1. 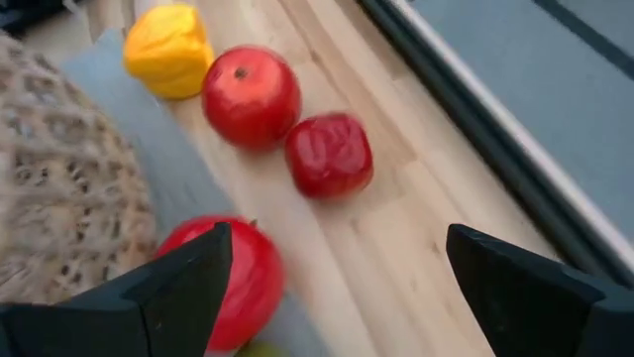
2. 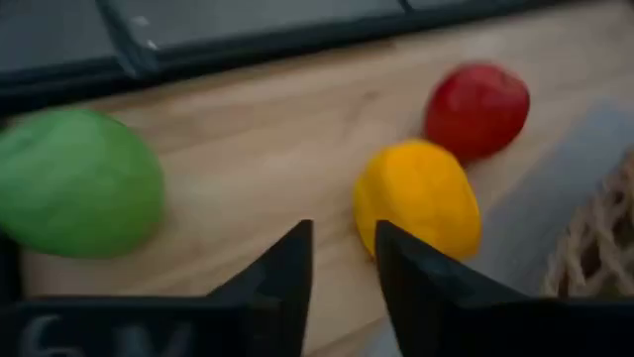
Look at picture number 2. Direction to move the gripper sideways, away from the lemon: left.
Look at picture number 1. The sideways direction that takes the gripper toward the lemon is left.
